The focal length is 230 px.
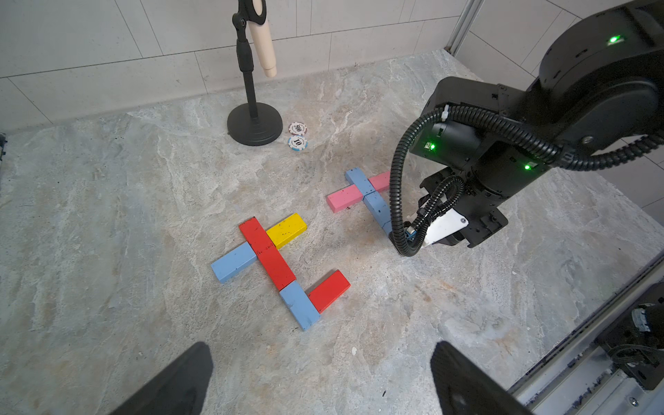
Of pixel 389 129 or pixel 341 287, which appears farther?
pixel 389 129

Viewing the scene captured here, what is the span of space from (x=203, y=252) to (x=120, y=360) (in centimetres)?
14.9

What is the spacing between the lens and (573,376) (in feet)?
1.044

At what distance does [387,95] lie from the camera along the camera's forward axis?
605mm

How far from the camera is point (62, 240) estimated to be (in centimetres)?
34.8

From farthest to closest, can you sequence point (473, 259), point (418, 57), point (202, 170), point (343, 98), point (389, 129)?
point (418, 57) > point (343, 98) > point (389, 129) > point (202, 170) > point (473, 259)

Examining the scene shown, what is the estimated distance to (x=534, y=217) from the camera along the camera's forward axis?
46.2 centimetres

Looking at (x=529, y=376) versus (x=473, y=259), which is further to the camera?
(x=473, y=259)

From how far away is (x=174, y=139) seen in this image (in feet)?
1.519

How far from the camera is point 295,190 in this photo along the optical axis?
1.413 ft

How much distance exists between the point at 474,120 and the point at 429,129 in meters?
0.037

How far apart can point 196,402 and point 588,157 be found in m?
0.297

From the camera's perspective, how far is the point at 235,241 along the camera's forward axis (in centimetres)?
37.0

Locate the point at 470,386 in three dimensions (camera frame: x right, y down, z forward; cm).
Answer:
(4.5, 4.9, 7.1)

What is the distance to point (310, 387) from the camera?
0.287m

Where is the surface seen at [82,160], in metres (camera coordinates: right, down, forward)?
(-0.436, -0.097, 0.421)

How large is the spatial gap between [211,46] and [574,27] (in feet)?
1.897
